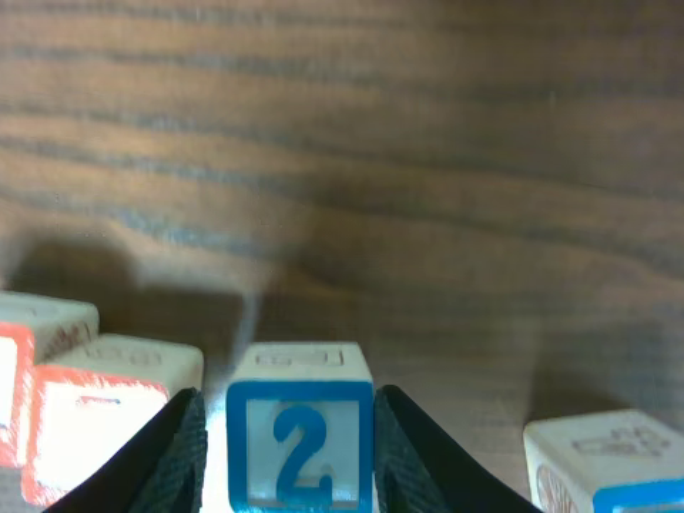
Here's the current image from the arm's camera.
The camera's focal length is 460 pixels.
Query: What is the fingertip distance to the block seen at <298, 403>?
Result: approximately 0.014 m
